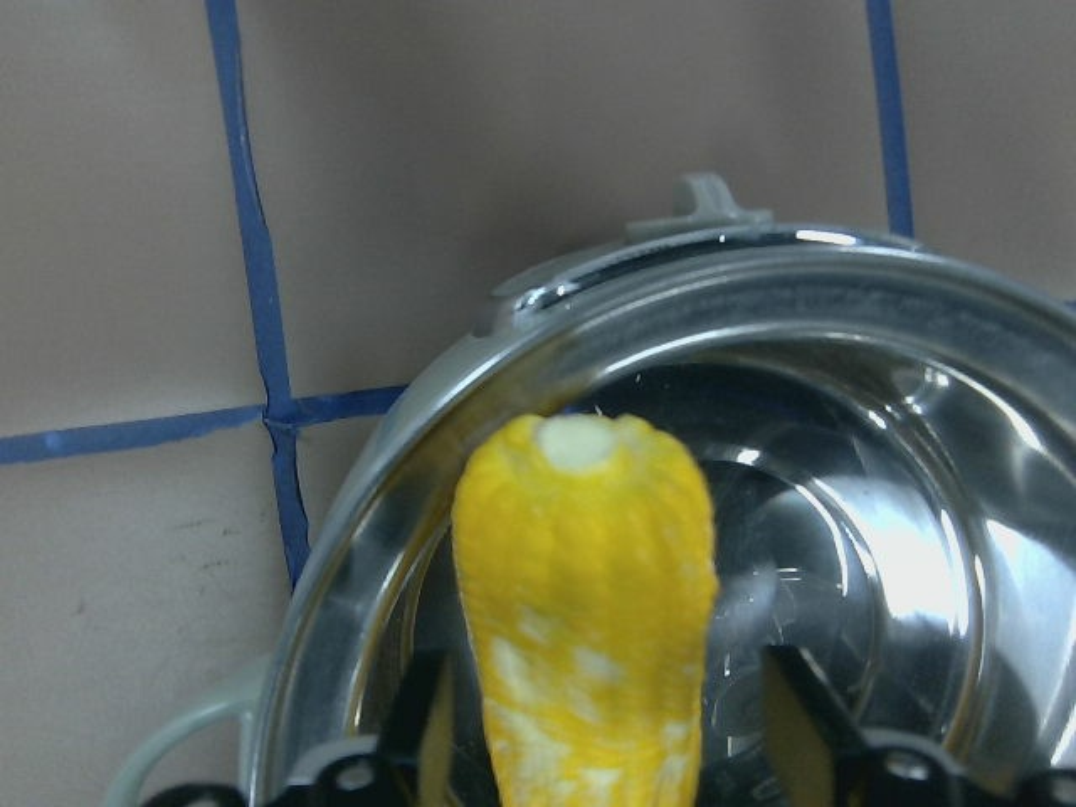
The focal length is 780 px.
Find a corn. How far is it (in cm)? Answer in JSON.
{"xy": [580, 511], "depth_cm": 14.8}
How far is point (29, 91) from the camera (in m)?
0.27
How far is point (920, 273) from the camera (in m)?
0.16
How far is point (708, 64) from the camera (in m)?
0.29
